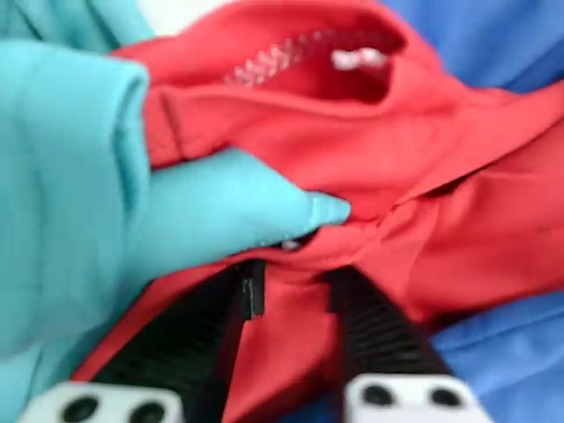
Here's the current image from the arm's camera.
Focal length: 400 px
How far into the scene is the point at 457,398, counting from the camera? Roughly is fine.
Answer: 7 cm, roughly.
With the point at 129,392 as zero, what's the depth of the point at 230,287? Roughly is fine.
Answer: It's 4 cm farther away.
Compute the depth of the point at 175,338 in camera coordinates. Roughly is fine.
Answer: The point at 175,338 sits about 9 cm away.
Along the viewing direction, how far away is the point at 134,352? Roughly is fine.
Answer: About 9 cm from the camera.
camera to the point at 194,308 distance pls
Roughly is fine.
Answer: Somewhere near 10 cm.
